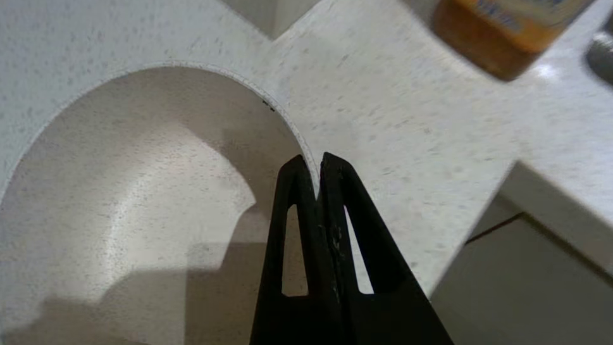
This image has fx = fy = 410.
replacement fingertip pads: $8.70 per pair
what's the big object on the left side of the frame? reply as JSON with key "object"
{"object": "bowl"}
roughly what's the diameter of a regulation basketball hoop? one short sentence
A regulation basketball hoop is 18 inches (about 46 cm) across.
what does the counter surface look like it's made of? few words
speckled stone or a stone-look composite
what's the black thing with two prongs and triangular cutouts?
It's the gripper, with its two black fingers closed on a rim.
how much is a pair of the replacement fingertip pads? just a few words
$8.70 per pair
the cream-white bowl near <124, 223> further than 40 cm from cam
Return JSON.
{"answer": false}
